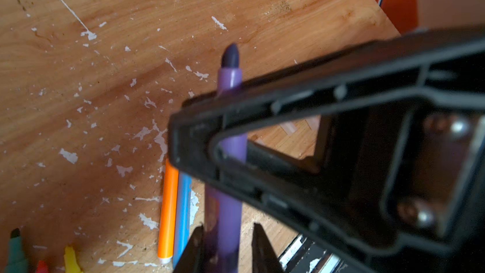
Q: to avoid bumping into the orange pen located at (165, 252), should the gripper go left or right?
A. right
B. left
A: A
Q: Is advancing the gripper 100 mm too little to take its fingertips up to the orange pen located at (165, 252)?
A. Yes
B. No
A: B
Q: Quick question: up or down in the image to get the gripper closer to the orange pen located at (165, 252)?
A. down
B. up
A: A
